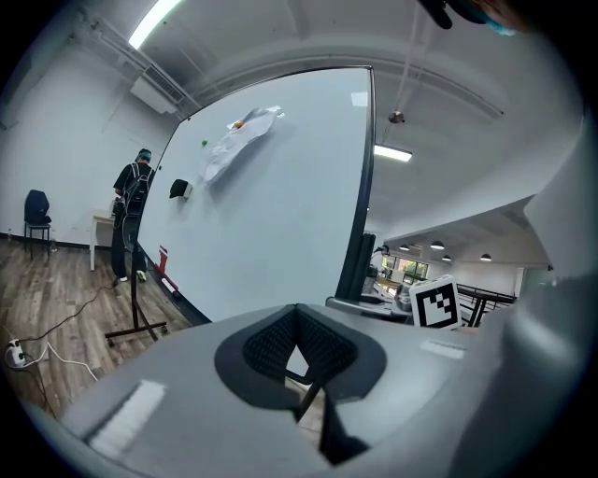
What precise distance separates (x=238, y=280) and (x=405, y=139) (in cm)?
388.5

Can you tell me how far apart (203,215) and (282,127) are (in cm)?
33.4

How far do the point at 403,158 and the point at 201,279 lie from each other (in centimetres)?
287.8

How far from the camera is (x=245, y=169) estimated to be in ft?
1.103

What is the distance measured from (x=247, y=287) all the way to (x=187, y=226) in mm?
305

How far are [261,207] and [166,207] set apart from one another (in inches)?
19.92

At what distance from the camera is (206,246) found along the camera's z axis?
35.0 centimetres

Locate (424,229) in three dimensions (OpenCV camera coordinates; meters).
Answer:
(3.292, -0.214, 2.911)

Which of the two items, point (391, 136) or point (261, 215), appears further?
point (391, 136)

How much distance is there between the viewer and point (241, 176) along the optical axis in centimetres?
33.7

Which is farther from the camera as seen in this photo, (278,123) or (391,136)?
(391,136)

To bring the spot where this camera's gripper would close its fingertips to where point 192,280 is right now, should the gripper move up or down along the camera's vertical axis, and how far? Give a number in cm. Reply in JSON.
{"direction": "down", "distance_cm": 7.6}

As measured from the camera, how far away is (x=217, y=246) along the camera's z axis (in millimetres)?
335

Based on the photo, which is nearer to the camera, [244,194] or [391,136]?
[244,194]

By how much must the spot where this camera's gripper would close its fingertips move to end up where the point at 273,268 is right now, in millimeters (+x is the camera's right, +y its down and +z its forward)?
(-56, 9, 168)

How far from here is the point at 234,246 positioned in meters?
0.316

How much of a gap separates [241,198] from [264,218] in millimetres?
92

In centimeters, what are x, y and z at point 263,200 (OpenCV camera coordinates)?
(-7.4, -8.3, 30.4)

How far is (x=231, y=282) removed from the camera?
308 mm

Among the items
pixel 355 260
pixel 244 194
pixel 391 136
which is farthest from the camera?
pixel 391 136

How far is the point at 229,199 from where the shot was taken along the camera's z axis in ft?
1.115

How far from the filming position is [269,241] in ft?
0.944

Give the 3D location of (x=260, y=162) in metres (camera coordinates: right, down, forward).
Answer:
(-0.092, -0.187, 0.323)

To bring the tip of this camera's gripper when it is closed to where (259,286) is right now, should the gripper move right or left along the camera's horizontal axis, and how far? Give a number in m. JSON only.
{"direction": "left", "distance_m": 0.088}

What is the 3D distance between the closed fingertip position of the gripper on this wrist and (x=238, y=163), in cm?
38.8

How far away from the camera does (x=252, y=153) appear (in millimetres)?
336

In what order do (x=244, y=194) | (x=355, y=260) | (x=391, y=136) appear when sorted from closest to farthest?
(x=355, y=260)
(x=244, y=194)
(x=391, y=136)
